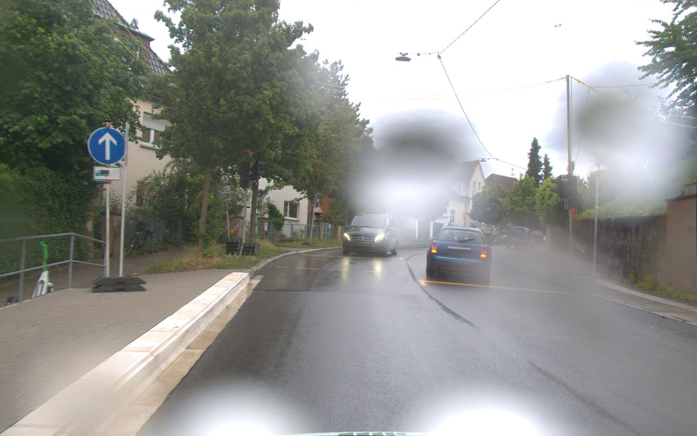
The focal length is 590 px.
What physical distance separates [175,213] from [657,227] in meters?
17.2

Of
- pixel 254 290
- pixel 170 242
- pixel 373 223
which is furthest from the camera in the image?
pixel 373 223

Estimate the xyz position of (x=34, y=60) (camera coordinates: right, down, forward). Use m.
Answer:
(-7.90, -3.63, 14.48)

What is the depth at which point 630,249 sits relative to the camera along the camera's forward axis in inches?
714

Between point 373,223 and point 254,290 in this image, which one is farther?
point 373,223

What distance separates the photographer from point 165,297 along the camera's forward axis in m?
9.03

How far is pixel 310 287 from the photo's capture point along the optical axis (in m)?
12.1

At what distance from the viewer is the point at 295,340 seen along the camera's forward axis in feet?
23.3

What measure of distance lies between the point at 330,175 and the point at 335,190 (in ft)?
11.9

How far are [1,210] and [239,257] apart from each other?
5982 mm

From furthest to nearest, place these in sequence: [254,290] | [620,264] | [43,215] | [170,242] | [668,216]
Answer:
[170,242]
[620,264]
[668,216]
[43,215]
[254,290]

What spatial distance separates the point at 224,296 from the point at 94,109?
7.96 meters

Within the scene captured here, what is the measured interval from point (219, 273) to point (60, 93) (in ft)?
20.6

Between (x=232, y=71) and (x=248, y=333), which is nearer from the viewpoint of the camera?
(x=248, y=333)

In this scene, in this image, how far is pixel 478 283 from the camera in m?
14.9

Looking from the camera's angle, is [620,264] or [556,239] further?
[556,239]

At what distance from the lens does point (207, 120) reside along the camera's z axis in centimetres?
1507

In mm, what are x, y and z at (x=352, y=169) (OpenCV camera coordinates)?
(-108, -2461, 33861)

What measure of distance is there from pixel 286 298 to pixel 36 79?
29.7 ft

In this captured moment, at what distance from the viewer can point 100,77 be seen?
51.7ft

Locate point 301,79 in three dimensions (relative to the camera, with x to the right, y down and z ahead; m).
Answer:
(-1.38, -3.39, 15.39)

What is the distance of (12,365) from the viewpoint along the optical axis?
16.0ft

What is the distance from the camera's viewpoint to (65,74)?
14854 mm
